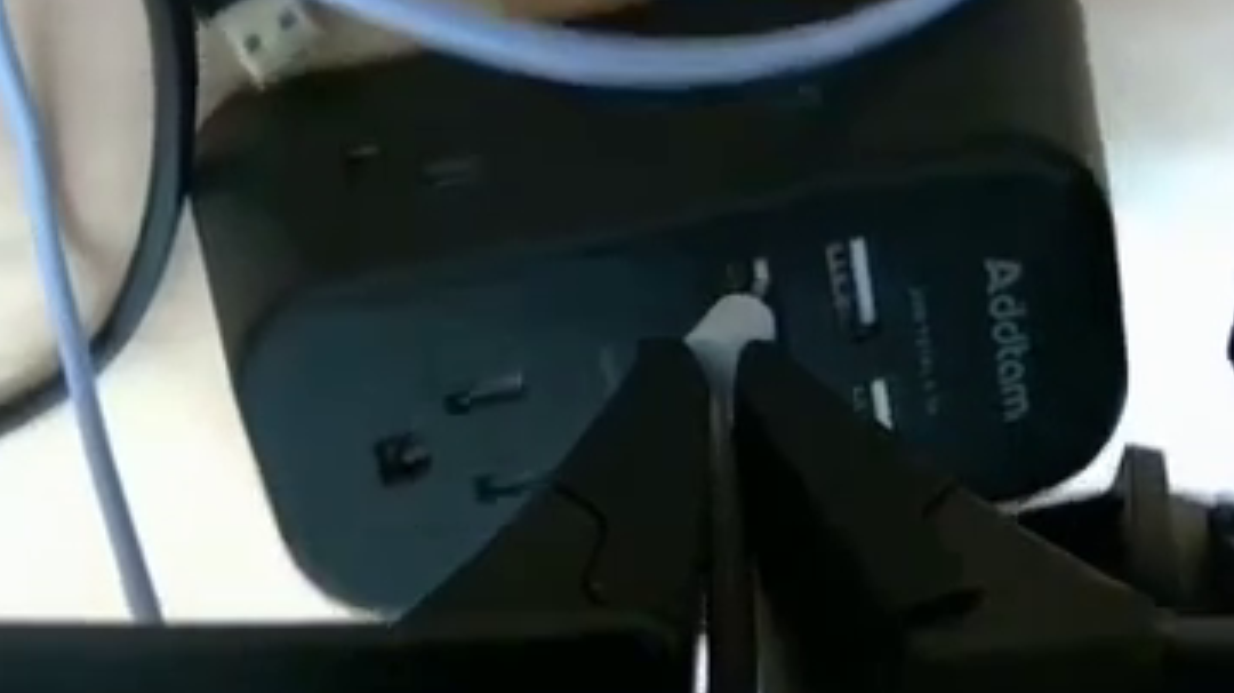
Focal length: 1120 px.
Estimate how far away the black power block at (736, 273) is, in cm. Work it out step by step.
True size ≈ 11.0 cm
Opposite edges: (232, 362), (1107, 209)
Size in the image = √((1107 − 232)² + (362 − 209)²) = 888 px
Distance = focal length × true size ÷ size in the image = 1120 × 11.0 ÷ 888 = 13.9 cm
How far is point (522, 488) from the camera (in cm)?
14.3
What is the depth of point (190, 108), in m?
0.17
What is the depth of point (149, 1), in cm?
15.7
